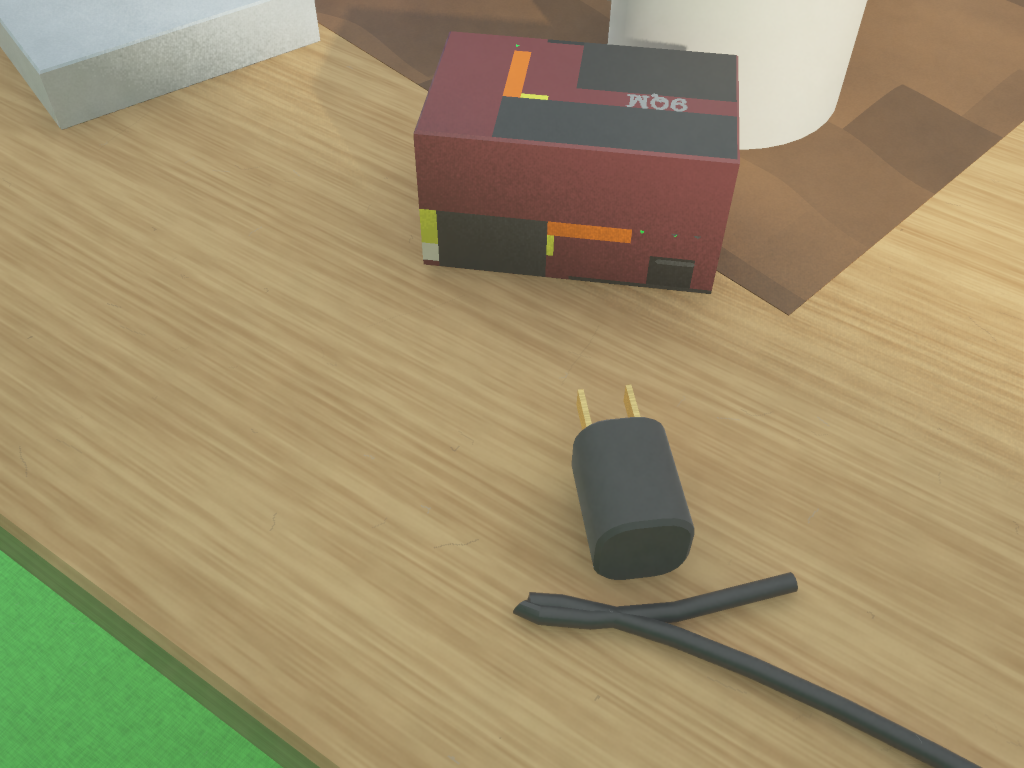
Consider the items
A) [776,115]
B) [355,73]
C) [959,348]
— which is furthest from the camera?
[355,73]

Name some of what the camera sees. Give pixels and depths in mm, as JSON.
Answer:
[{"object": "charger", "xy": [630, 494], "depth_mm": 225}]

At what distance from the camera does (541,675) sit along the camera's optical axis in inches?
8.76

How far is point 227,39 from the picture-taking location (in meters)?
0.373

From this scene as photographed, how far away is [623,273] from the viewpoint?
0.301m

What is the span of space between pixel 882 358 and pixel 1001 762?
0.116 metres

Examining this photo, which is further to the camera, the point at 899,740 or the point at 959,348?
the point at 959,348

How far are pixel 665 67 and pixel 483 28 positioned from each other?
0.134 m

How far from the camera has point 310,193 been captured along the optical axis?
33.4cm

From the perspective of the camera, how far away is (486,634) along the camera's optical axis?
22.9 cm

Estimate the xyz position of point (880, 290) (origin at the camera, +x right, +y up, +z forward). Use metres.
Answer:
(0.114, 0.029, 0.306)

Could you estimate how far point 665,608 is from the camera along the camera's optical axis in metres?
0.228

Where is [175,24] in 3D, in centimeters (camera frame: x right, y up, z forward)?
(-12.2, 13.1, 36.0)

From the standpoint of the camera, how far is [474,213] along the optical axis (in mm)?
292

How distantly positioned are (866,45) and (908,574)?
246 mm

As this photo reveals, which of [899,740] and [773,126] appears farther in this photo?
[773,126]

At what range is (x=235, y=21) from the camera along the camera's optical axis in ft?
1.214

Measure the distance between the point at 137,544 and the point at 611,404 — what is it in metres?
0.128
